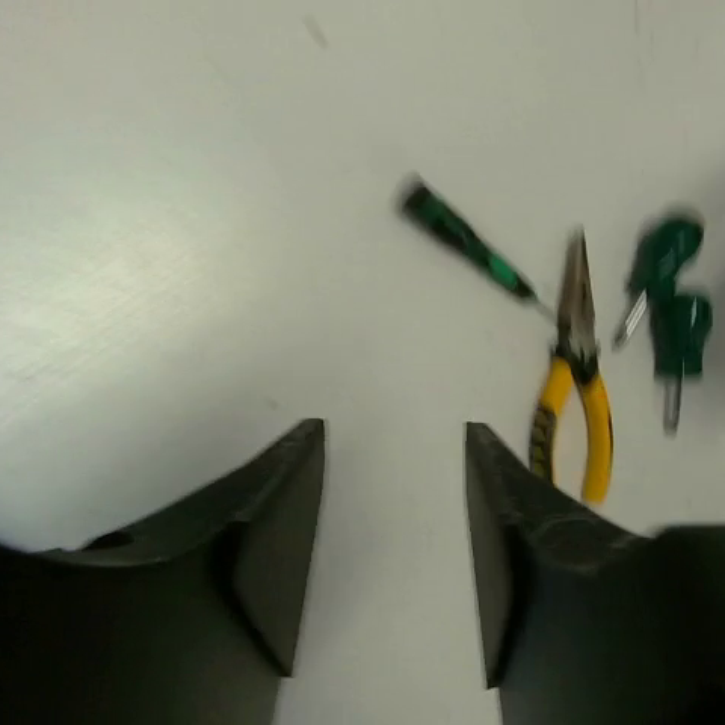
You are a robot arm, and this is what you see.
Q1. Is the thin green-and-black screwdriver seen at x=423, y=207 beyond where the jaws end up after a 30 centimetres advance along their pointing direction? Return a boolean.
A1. false

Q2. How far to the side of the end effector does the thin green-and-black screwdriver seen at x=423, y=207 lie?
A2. Estimate: 0.9 centimetres right.

